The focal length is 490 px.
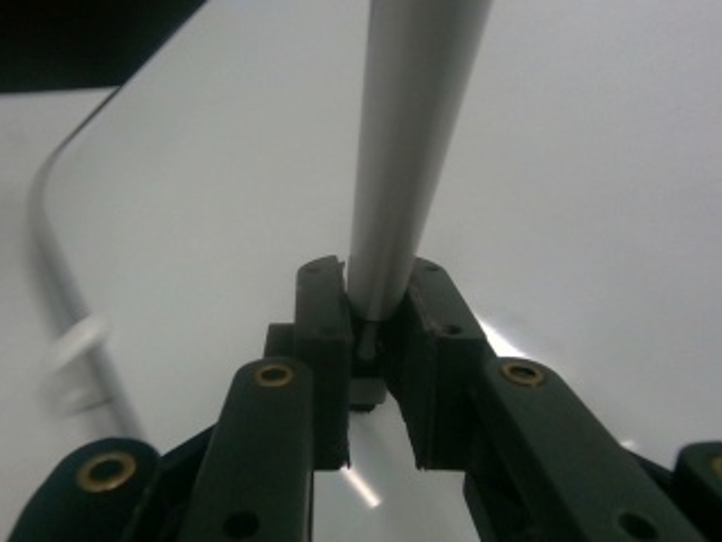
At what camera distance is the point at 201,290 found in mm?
160

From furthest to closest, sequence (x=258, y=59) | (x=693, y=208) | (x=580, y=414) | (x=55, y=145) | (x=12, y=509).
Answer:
(x=55, y=145) > (x=258, y=59) > (x=12, y=509) > (x=693, y=208) > (x=580, y=414)

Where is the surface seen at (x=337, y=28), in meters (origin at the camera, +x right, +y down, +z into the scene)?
(-0.009, -0.095, 0.191)

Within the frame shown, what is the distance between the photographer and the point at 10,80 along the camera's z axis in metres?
0.386

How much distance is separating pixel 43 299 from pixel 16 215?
0.251 ft

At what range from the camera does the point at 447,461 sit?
0.260 feet

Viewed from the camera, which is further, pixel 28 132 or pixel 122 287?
pixel 28 132

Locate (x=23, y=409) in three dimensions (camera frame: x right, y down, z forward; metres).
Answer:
(-0.127, 0.052, 0.174)

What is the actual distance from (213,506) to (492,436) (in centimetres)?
3.8

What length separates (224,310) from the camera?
0.152 m

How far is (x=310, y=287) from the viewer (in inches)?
3.67

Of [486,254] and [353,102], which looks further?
[353,102]

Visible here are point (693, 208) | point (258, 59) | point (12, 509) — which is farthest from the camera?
point (258, 59)

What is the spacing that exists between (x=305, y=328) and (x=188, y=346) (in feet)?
0.283

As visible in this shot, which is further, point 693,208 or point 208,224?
point 208,224

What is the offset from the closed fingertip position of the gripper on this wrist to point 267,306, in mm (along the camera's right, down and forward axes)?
(-29, 4, 34)

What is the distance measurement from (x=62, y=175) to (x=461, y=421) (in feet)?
0.736

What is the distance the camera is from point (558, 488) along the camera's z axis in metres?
0.052

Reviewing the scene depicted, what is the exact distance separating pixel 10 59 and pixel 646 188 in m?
0.469

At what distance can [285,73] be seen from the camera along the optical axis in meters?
0.191

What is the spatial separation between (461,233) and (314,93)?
83 millimetres

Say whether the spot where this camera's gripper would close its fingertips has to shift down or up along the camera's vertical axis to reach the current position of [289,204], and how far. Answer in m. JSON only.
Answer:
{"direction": "up", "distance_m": 0.028}

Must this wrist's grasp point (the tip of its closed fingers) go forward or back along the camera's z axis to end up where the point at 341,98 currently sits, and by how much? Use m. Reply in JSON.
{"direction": "forward", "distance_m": 0.061}

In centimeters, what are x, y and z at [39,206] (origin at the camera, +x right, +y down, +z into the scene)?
(-15.1, -3.0, 21.9)

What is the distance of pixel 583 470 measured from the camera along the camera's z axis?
5.5cm

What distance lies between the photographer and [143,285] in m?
0.171

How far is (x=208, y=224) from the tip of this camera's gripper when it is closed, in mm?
84
